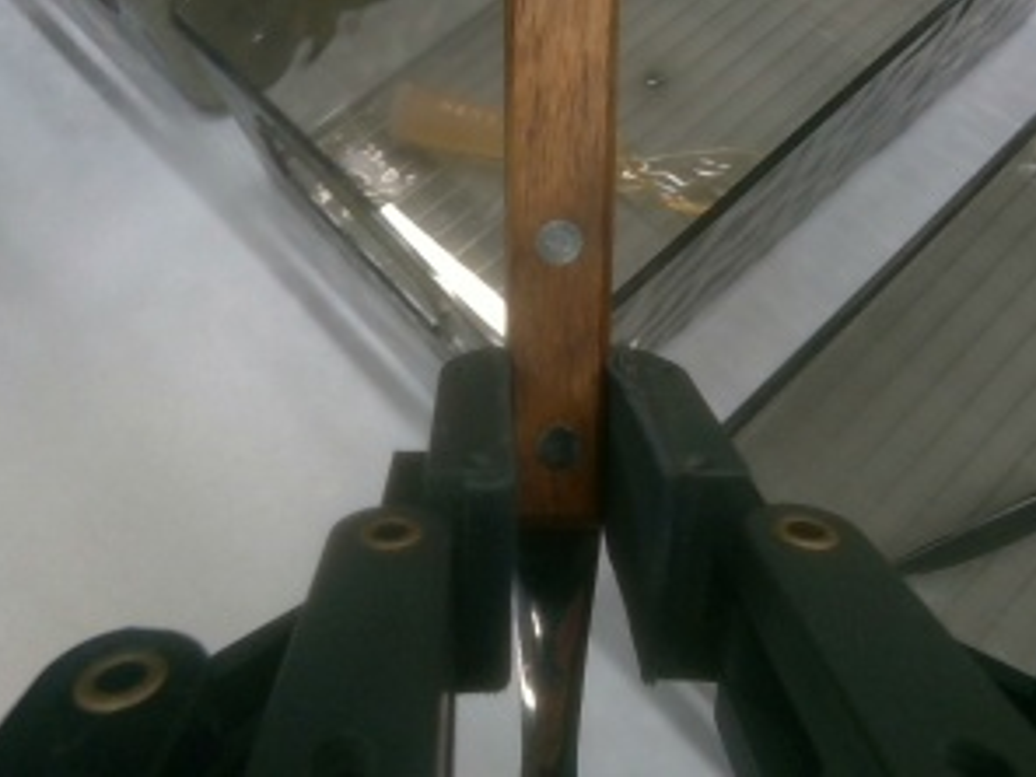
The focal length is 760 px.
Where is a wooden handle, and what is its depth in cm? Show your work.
Position in the image: (568, 446)
Edge pixels: (510, 229), (612, 231)
Size in pixels = sqrt((612 - 510)^2 + (231 - 229)^2) = 102 px
Actual size: about 1.1 cm
Distance = focal length * actual size / size in pixels = 760 * 1.1 / 102 = 8.2 cm
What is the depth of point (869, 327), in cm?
23.9
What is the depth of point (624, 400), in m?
0.09
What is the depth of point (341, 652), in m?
0.06
